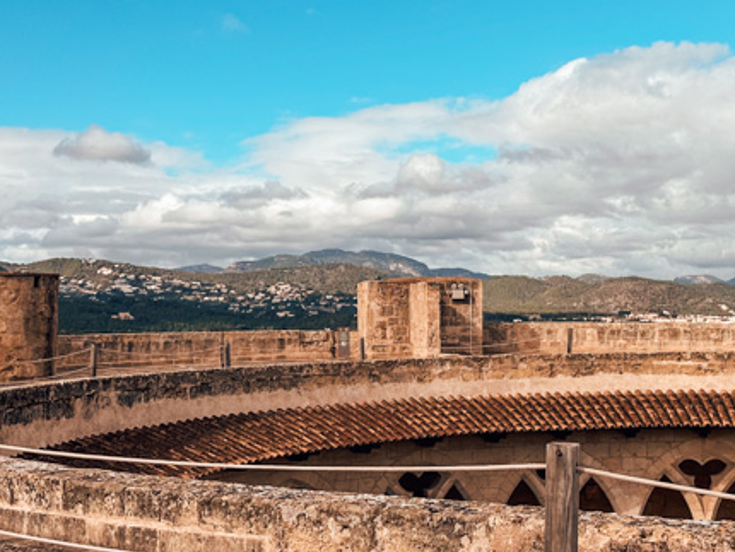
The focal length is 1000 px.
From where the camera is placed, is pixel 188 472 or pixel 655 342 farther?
pixel 655 342

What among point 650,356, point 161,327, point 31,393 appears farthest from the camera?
point 161,327

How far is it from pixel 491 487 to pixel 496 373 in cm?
202

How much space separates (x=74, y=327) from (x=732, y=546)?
61.5 meters

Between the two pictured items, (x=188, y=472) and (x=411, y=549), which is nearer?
(x=411, y=549)

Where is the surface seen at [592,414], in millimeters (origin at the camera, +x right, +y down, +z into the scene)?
(3843, 2362, 16846)

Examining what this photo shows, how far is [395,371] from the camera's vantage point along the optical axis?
1651 centimetres

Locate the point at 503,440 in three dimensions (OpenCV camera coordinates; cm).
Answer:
(234, 281, 1698)

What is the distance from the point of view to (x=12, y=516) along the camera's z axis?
18.7ft

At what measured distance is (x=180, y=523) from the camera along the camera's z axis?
513 cm

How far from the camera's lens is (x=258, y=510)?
4902mm

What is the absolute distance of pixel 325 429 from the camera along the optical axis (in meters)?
15.2

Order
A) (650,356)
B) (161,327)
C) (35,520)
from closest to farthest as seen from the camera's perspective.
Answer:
(35,520), (650,356), (161,327)

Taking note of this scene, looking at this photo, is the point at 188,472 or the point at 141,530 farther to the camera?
the point at 188,472

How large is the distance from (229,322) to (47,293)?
55519mm

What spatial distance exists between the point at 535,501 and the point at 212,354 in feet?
22.6

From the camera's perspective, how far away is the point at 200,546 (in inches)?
199

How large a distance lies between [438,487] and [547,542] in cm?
1484

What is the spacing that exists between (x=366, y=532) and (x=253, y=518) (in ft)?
2.15

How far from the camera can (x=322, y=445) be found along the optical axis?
589 inches

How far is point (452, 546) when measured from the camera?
4343mm

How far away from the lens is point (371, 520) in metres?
4.55

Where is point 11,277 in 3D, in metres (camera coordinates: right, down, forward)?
(-5.32, 0.03, 15.25)
